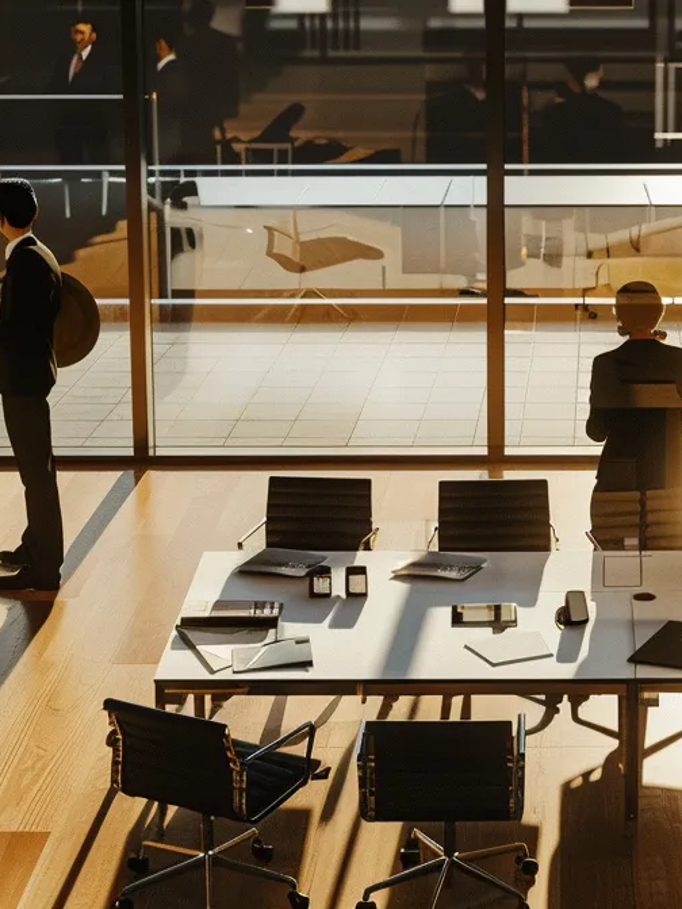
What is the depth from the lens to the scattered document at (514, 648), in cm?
659.4
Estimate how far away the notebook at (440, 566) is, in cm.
741.0
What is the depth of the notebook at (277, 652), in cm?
647.3
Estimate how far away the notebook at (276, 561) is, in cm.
739.1
